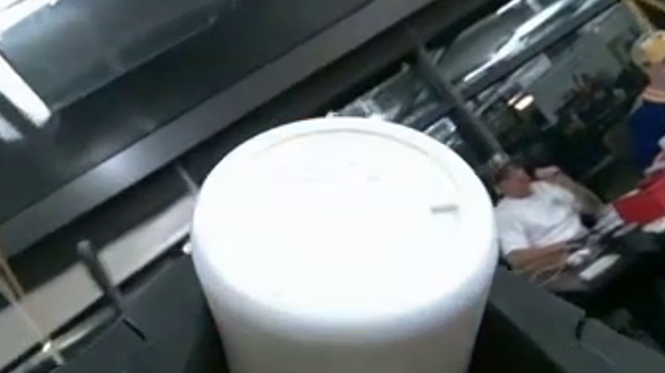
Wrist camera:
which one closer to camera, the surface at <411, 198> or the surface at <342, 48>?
The surface at <411, 198> is the nearer one.
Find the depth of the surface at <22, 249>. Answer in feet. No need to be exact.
10ft or so.
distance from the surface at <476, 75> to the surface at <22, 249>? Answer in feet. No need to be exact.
It's about 9ft.
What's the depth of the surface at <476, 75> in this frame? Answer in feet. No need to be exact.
Roughly 12ft from the viewpoint.
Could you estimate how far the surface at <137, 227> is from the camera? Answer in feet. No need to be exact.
It's roughly 11ft from the lens.
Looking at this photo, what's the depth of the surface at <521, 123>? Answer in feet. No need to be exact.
I'd estimate 12ft.
